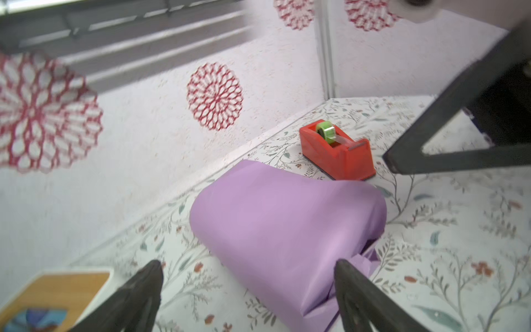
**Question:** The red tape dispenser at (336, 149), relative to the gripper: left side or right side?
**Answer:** Pretty sure it's right.

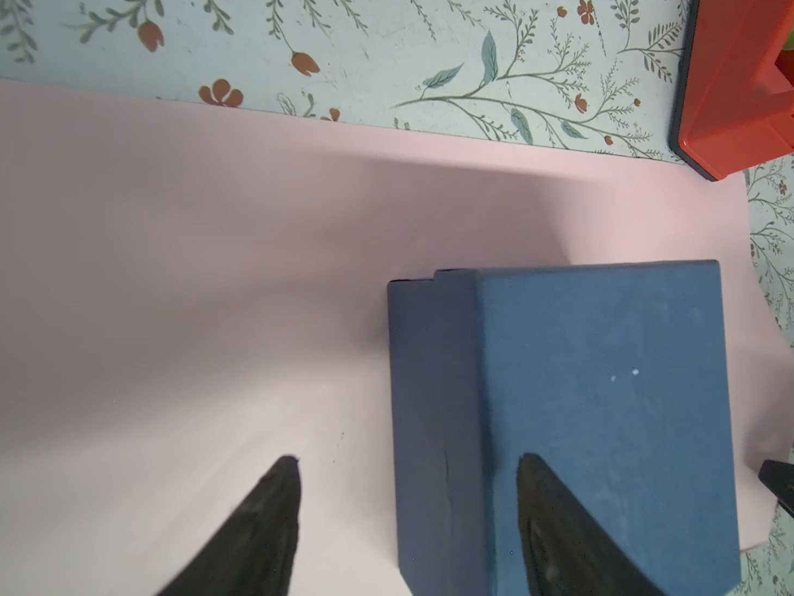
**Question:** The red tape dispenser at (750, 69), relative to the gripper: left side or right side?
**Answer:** Pretty sure it's right.

